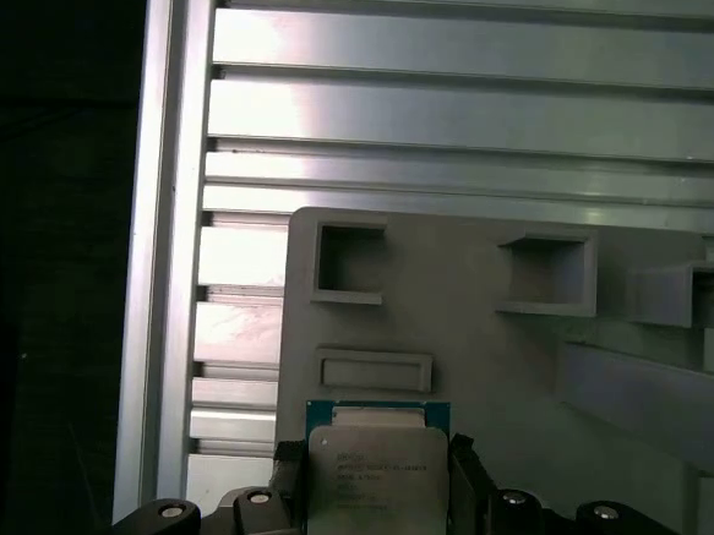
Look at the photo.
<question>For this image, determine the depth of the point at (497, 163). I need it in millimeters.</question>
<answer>262 millimeters from the camera.</answer>
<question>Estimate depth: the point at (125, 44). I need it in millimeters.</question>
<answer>The depth is 1095 millimeters.</answer>
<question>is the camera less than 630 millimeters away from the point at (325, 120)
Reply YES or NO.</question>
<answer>YES.</answer>
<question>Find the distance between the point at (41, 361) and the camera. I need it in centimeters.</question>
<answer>The point at (41, 361) sits about 106.9 centimeters away.</answer>
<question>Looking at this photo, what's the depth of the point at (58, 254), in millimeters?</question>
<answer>Approximately 1083 millimeters.</answer>
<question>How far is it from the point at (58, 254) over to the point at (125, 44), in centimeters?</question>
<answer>Roughly 50.3 centimeters in a straight line.</answer>
